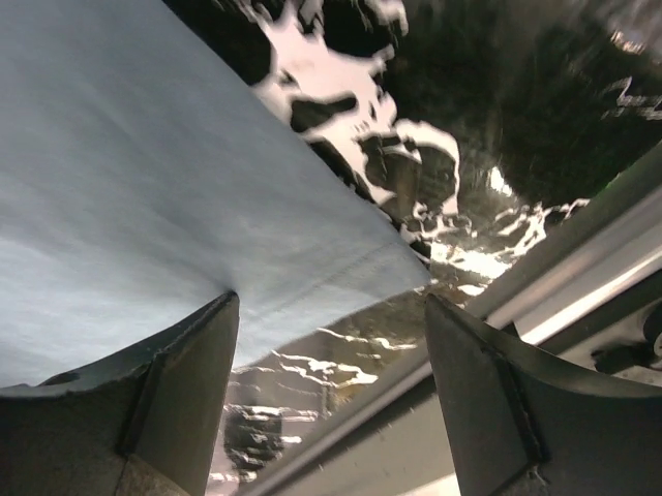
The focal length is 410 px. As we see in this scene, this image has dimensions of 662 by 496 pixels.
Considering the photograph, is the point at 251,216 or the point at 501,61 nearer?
the point at 501,61

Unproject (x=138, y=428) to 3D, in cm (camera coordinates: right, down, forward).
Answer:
(-3.7, 3.3, 7.5)

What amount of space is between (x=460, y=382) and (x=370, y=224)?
0.175 feet

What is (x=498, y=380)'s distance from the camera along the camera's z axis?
85 mm

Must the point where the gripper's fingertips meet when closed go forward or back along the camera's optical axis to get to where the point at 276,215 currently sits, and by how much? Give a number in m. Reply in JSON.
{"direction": "back", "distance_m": 0.026}

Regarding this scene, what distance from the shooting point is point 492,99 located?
99 millimetres

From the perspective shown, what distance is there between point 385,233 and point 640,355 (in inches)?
5.61

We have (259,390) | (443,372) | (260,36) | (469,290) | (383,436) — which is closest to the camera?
(260,36)

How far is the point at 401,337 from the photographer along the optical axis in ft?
0.601

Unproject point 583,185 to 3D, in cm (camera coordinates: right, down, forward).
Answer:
(7.5, -2.0, 12.1)

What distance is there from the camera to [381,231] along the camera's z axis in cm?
13.1

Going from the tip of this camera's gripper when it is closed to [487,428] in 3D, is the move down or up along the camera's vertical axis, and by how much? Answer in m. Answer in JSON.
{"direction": "down", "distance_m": 0.021}

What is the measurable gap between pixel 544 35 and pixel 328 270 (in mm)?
91

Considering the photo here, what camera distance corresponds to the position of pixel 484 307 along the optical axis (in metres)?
0.186

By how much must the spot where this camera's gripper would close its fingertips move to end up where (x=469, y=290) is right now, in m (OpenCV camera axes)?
(0.054, -0.004, 0.009)

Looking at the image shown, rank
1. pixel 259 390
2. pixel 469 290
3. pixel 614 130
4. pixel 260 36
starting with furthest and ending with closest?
1. pixel 259 390
2. pixel 469 290
3. pixel 614 130
4. pixel 260 36

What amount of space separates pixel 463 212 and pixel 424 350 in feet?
0.304

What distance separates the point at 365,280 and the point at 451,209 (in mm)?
41

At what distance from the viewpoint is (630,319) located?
162mm

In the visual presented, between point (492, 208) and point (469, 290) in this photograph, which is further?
point (469, 290)

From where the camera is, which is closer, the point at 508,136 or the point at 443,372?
the point at 508,136

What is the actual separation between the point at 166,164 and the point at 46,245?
0.056 meters

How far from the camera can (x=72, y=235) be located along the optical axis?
12.5cm

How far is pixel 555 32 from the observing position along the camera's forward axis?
0.088 meters

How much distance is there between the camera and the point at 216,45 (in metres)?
0.087

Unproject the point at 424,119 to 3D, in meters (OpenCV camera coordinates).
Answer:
(0.023, -0.034, 0.102)

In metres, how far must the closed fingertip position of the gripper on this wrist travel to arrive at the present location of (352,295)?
0.010
